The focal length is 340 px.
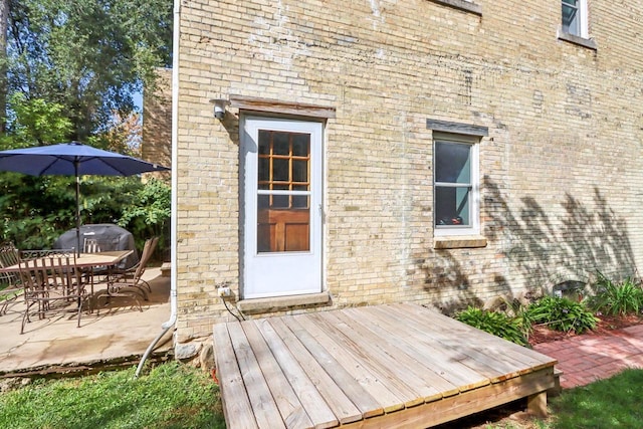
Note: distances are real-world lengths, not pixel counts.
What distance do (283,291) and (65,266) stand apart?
10.3 ft

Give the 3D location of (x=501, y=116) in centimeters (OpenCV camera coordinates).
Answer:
(300, -164, 567)

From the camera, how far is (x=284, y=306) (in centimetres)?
429

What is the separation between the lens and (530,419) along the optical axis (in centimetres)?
304

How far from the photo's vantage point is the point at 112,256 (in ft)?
18.0

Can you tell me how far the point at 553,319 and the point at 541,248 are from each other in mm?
1308

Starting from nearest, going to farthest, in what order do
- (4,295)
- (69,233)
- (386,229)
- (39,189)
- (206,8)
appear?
(206,8), (386,229), (4,295), (69,233), (39,189)

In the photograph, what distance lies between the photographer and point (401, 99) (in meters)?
4.95

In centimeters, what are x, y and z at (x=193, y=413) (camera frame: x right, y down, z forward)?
(-115, 179, 306)

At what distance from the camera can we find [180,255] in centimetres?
385

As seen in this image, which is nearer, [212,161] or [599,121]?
[212,161]

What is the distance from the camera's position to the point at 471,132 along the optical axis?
5.40 meters

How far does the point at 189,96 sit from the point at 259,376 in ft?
10.0

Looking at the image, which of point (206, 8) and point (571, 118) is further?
point (571, 118)

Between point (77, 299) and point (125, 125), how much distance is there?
13.6m

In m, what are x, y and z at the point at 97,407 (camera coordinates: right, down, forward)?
(-2.02, 1.74, 3.07)

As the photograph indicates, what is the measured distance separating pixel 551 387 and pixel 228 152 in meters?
4.05

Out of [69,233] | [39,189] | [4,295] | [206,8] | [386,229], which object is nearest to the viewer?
[206,8]

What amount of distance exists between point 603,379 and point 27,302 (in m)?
7.08

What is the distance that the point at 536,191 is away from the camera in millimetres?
5973

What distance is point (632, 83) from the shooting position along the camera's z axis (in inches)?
285

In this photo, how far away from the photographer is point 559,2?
6.31 meters
